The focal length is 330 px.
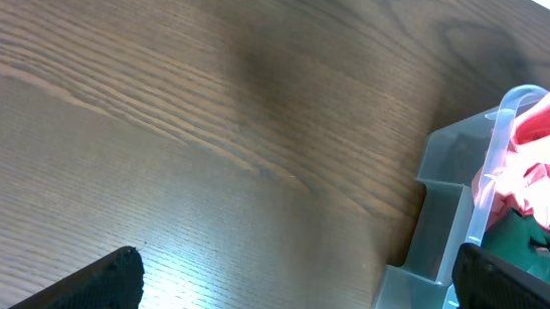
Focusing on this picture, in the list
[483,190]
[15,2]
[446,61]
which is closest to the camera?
[483,190]

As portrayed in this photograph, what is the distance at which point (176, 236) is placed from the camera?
0.34m

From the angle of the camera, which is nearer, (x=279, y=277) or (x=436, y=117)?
(x=279, y=277)

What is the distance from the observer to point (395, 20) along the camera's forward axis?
1.286 feet

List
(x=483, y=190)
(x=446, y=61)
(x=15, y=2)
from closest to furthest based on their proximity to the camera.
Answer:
(x=483, y=190) → (x=15, y=2) → (x=446, y=61)

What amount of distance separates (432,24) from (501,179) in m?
0.24

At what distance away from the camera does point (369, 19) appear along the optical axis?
1.270 ft

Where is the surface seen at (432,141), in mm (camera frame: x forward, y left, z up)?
(379, -188, 16)

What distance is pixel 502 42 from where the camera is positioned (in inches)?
16.25

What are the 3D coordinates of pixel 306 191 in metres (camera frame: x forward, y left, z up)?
(0.363, -0.035, -0.041)

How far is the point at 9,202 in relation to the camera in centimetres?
32.1

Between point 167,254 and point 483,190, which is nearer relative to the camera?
point 483,190

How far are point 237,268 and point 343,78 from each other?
0.795ft

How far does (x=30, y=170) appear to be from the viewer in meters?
0.33

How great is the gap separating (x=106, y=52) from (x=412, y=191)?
37.2 cm

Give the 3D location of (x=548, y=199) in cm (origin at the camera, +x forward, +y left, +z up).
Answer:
(24.6, -21.6, -3.6)

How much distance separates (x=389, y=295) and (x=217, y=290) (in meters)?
0.19

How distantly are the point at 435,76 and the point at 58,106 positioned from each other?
0.42 metres

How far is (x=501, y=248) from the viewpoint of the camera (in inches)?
9.34

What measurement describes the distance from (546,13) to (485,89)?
15.4cm

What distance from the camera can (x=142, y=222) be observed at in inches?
13.26

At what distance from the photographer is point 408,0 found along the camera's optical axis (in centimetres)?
39.7

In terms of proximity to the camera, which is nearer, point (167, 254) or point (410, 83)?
point (167, 254)
